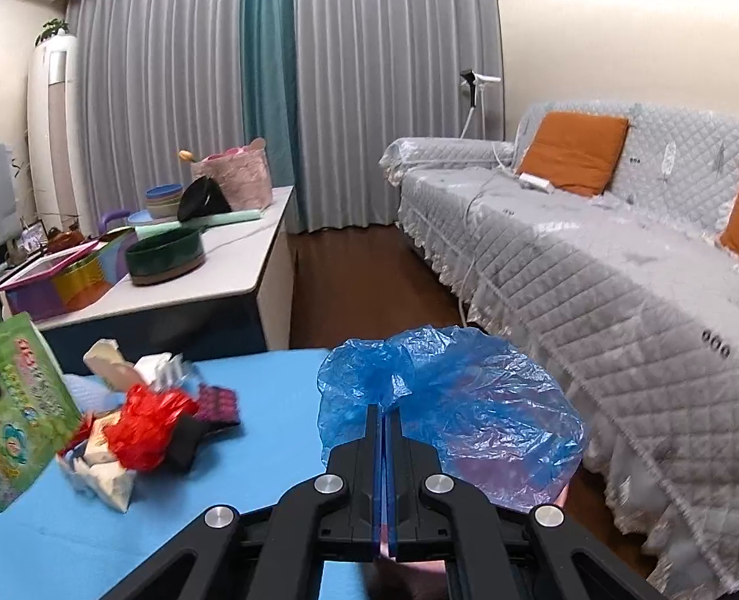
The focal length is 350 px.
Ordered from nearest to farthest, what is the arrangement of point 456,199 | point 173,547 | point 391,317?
point 173,547
point 456,199
point 391,317

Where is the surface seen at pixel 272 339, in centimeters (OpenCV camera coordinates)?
(-15.2, 6.0, 53.6)

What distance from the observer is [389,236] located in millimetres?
2141

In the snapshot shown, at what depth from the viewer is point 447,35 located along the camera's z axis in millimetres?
1850

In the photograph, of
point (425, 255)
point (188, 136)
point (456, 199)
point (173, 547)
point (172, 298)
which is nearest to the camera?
point (173, 547)

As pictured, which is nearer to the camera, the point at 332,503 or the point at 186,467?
the point at 332,503

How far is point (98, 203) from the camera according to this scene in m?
1.875

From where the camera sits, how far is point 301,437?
13.33 inches

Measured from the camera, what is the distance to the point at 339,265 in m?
1.736

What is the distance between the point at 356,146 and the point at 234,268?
1.867 m

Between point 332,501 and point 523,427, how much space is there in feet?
0.256

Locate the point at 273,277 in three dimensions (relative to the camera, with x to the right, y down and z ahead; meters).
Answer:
(-0.175, -0.043, 0.629)

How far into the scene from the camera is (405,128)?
212.1 centimetres

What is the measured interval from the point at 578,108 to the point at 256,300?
1.610m

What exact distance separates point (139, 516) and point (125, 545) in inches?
1.44

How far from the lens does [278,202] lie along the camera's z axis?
1.102 m

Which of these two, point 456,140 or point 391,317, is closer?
point 391,317

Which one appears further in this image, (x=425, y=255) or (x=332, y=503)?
(x=425, y=255)

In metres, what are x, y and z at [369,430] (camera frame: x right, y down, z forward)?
(0.000, 0.039, 0.100)

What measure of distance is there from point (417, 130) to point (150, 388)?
2262mm

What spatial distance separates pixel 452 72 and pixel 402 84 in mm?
367

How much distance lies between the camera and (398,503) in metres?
0.070

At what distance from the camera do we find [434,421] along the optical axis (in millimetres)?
118
